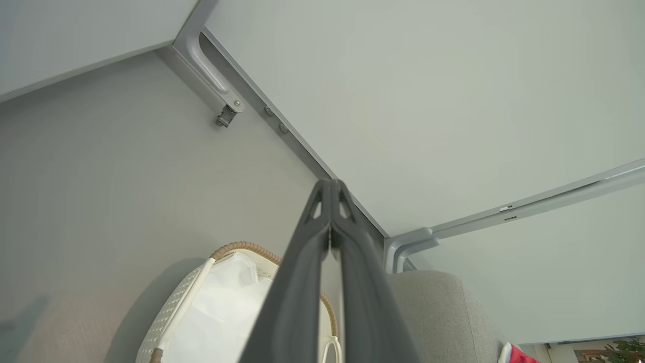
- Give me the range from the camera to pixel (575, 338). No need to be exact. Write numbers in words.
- One hundred three centimetres
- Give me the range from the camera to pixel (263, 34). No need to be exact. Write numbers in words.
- Sixty-one centimetres
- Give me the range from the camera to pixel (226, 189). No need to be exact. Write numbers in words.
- Fifty-nine centimetres
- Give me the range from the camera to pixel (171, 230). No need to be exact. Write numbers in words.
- Forty-six centimetres
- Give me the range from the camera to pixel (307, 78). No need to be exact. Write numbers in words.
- Sixty-six centimetres
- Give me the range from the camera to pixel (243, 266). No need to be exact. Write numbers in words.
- Forty-three centimetres
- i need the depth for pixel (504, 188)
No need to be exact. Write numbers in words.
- Seventy-two centimetres
